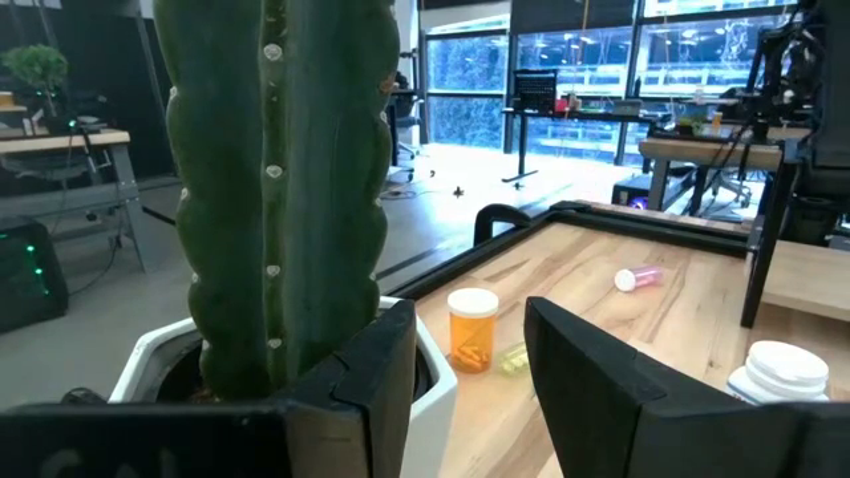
Operator: Give your best guess for how wide the orange bottle is.
Robot: 3.8 centimetres.
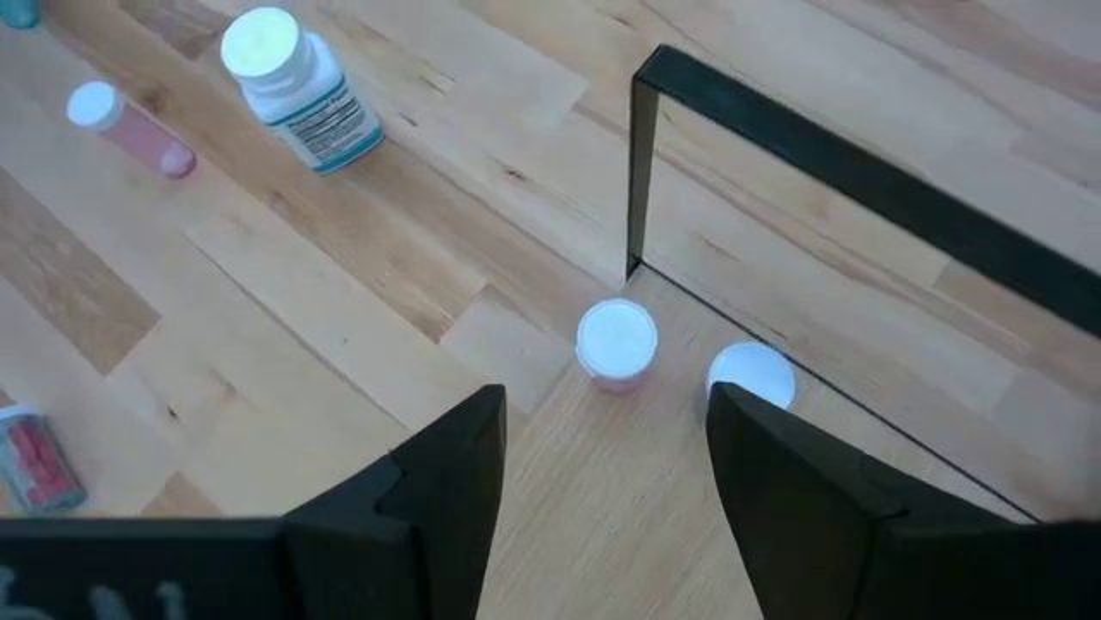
Operator: Give your best guess for how wide the pink vial at [100, 112] is.
Robot: 2.4 centimetres.
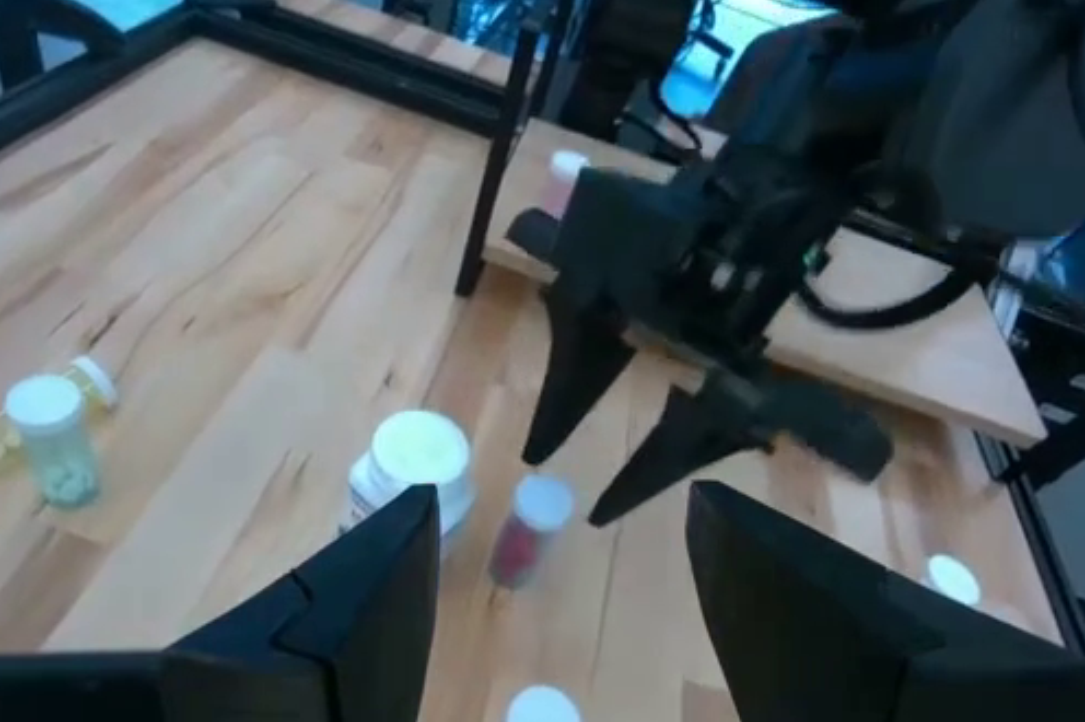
Operator: Give your best guess for how wide the small white-capped bottle at [47, 397] is.
Robot: 2.6 centimetres.
